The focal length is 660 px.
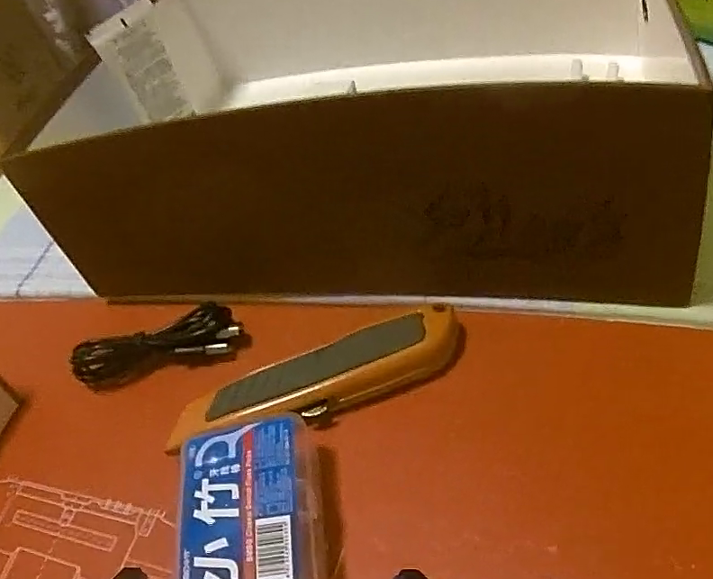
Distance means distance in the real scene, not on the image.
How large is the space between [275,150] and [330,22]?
0.250 m

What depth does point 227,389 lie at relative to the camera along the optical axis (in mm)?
308

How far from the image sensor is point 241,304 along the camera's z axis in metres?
0.371

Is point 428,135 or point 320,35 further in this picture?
point 320,35

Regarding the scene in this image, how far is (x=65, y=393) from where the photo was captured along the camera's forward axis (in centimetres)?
35.9

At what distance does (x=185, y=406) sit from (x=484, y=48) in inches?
13.16

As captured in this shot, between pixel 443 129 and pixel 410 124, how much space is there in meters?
0.013

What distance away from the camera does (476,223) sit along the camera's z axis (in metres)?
0.290

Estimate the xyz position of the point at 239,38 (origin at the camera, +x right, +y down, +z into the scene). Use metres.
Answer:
(-0.087, -0.205, 0.512)

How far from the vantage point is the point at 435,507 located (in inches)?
10.21

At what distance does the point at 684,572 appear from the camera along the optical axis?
0.701 feet

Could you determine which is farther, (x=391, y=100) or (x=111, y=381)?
(x=111, y=381)

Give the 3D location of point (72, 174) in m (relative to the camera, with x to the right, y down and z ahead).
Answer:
(-0.140, -0.063, 0.317)

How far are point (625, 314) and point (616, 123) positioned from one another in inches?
4.05

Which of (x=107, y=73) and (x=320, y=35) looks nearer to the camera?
(x=107, y=73)

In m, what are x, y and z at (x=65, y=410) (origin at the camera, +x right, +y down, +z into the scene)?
(-0.162, 0.064, 0.348)

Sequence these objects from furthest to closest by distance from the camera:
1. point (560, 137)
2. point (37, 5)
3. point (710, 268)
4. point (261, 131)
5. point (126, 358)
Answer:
point (37, 5) > point (126, 358) > point (710, 268) > point (261, 131) > point (560, 137)

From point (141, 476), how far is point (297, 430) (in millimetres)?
93

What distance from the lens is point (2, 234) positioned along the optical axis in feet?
1.637

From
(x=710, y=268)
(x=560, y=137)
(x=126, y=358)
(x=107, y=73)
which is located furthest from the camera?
(x=107, y=73)

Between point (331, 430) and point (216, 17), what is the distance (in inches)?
14.19

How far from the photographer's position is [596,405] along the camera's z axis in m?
0.273

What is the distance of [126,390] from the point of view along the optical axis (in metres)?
0.347
